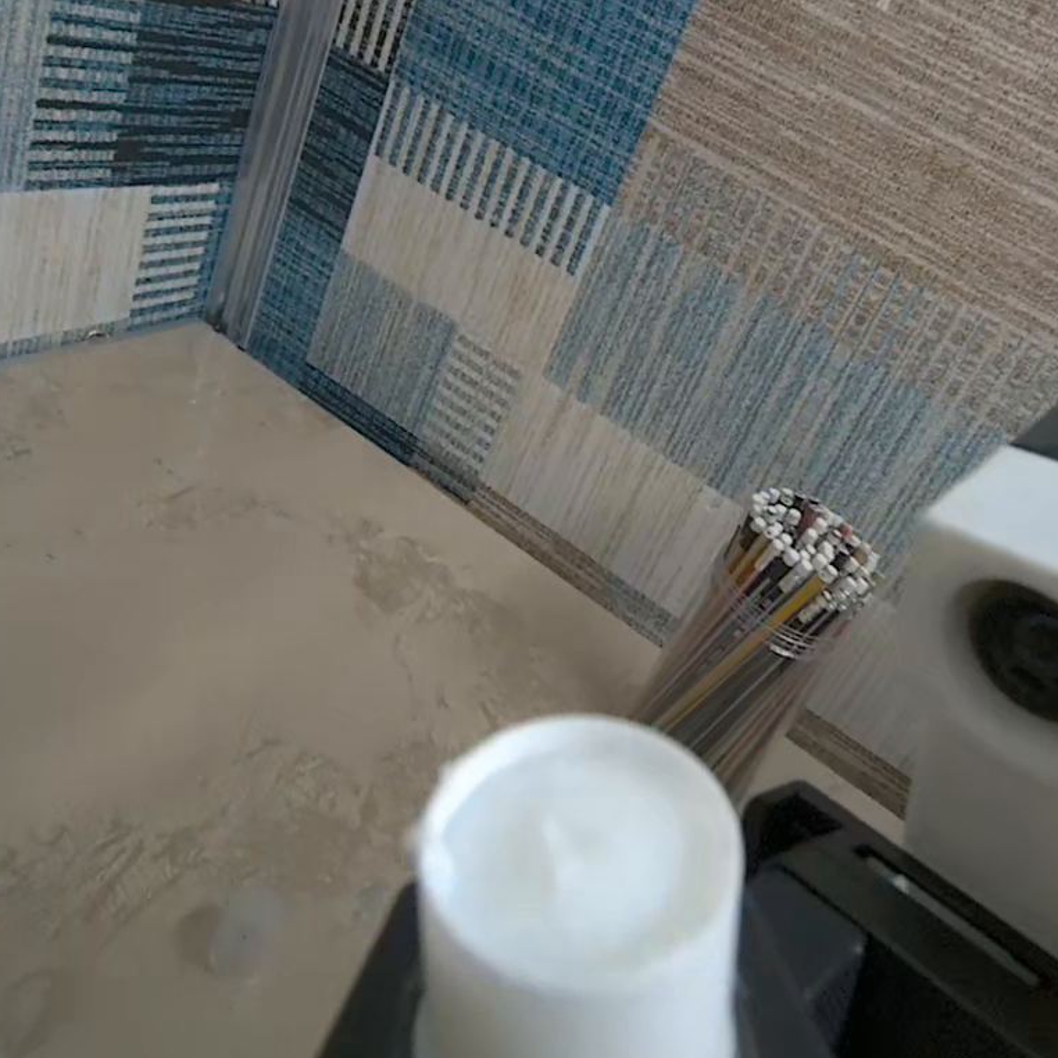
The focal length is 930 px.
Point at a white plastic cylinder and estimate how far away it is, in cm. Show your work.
Pixel: (578, 839)
Opposite edges: (424, 985), (732, 992)
Span in the image = sqrt((732 - 424)^2 + (992 - 985)^2) = 308 px
Physical span ≈ 2.1 cm
Depth = focal length * physical span / span in the image = 930 * 2.1 / 308 = 6.3 cm
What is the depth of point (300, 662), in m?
0.540
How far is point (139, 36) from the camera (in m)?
0.661
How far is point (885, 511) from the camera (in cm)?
67.7
